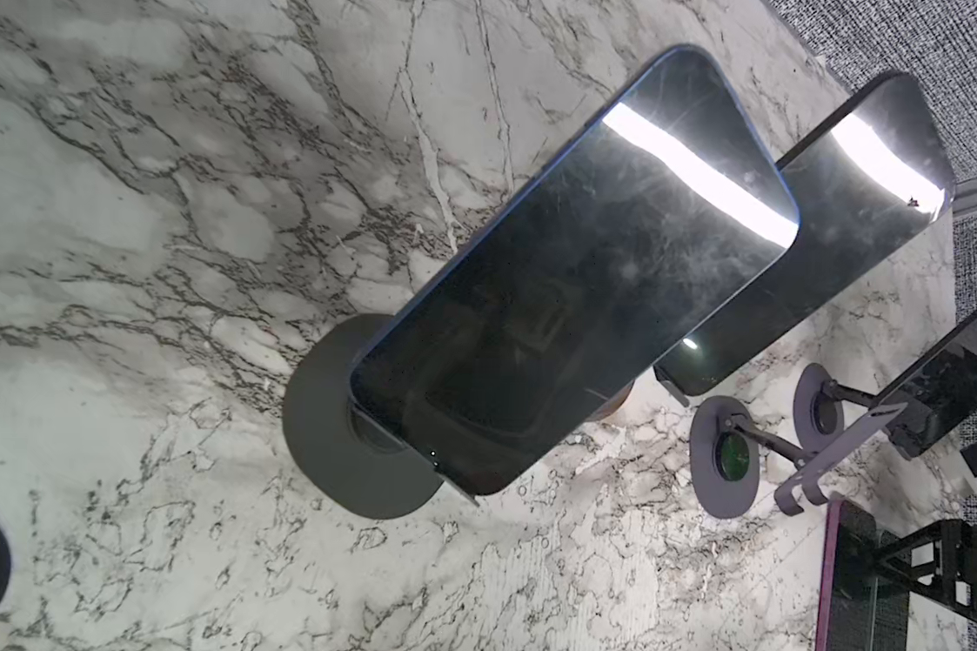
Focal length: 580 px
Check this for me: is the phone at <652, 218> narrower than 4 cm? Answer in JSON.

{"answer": false}

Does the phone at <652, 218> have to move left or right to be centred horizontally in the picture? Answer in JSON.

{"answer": "left"}

